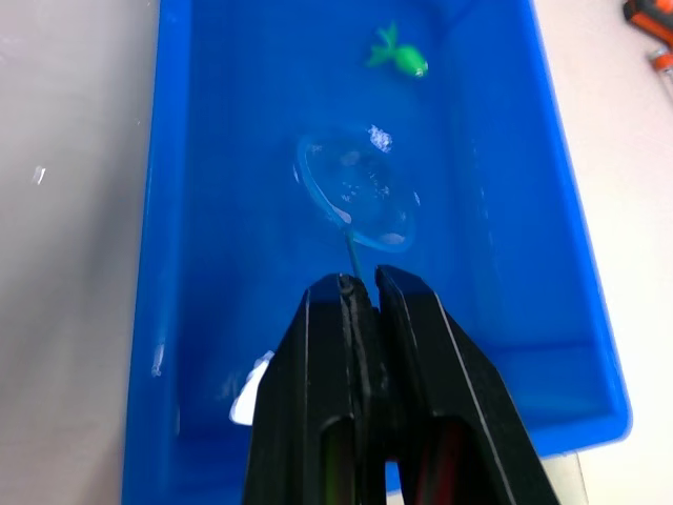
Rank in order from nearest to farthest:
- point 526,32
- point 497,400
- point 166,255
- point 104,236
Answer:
point 497,400 → point 166,255 → point 104,236 → point 526,32

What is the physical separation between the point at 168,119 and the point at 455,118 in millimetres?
173

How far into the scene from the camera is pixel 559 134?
198 mm

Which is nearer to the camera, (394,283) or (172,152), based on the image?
(394,283)

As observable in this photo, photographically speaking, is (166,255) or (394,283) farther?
(166,255)

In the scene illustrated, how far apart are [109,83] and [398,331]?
173mm

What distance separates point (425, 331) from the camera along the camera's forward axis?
66 millimetres

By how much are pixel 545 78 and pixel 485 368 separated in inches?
7.60

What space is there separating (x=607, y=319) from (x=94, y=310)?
207 millimetres

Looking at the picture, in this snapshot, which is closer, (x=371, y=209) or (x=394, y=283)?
(x=394, y=283)

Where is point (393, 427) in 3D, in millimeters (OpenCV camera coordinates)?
(8, 26, 60)

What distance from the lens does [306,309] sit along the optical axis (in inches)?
2.74

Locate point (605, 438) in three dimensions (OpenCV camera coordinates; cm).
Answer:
(10.6, 7.5, 16.1)

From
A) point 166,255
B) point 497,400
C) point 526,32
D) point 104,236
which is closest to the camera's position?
point 497,400

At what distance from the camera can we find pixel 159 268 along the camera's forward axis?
109 mm

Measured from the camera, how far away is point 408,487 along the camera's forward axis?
0.203 feet

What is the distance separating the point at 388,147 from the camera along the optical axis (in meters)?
0.218

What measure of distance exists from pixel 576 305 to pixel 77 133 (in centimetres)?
22.3

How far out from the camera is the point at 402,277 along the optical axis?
79mm

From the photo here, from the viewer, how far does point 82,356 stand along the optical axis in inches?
5.65

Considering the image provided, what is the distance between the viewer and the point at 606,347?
6.77 inches

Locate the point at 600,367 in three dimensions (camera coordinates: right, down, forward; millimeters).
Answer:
(110, 50, 171)

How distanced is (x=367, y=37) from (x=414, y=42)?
0.108 feet
